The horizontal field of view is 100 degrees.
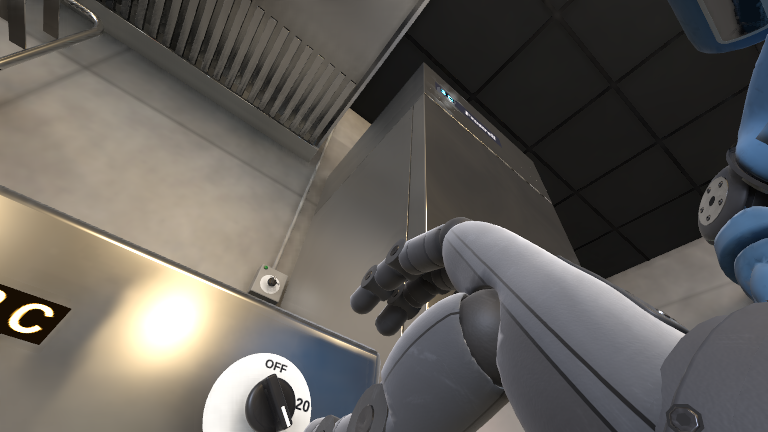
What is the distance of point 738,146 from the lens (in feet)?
1.171

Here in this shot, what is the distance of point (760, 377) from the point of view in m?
0.037

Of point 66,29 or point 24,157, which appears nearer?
point 24,157

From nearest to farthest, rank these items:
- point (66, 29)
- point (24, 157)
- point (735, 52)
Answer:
point (24, 157), point (66, 29), point (735, 52)

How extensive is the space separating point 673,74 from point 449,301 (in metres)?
2.674

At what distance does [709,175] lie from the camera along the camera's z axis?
7.769ft

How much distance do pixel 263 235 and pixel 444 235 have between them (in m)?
1.195

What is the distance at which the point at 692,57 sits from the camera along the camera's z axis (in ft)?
6.137

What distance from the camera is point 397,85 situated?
2124 mm

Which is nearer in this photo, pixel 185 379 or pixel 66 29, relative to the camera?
pixel 185 379

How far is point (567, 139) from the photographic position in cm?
227.5

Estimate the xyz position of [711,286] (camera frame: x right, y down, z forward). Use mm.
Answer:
(2590, 558, 2551)

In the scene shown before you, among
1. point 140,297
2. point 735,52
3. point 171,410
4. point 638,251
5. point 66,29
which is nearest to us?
point 171,410

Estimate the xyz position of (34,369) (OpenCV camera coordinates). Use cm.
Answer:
(-19.7, 8.6, 18.2)

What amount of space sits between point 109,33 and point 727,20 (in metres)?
1.835

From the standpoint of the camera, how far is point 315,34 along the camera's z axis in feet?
4.634

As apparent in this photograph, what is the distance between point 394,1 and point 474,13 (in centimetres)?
74.5

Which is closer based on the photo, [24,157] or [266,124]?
[24,157]

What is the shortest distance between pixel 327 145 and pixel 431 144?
3.574ft

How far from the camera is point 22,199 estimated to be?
8.73 inches

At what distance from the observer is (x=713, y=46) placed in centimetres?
41.2

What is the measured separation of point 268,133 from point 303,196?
371mm

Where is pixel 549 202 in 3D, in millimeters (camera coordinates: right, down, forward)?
(648, -53, 1262)
